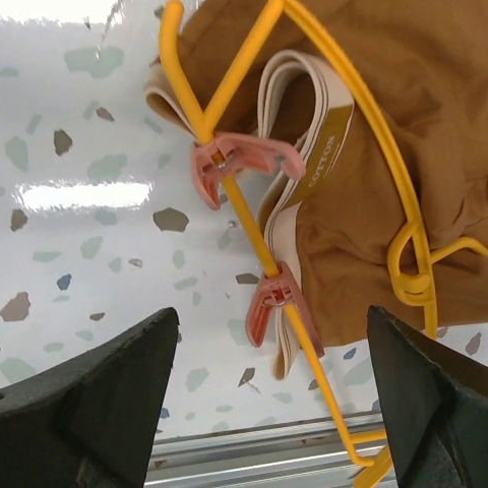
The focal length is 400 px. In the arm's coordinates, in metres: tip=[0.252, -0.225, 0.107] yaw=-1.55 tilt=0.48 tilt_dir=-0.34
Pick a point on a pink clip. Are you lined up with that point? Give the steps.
Pink clip: at (242, 151)
Going straight down, the gripper lands at: (257, 255)
Error right in the image ≈ -0.006 m
Error up in the image ≈ 0.052 m
Image right, in the arm's axes = (cos(yaw), sin(yaw)) = (cos(-1.55), sin(-1.55)) = (0.021, -1.000)
Image up, in the arm's axes = (-sin(yaw), cos(yaw)) = (1.000, 0.021)
Move = error right × image right + error up × image up = -0.006 × (0.021, -1.000) + 0.052 × (1.000, 0.021) = (0.052, 0.007) m
New position = tip + move = (0.252, -0.225) + (0.052, 0.007) = (0.304, -0.218) m
Distance to move = √(0.052² + 0.007²) = 0.052 m
Lined up (within 0.02 m)? 0.052 ≥ 0.02, so no
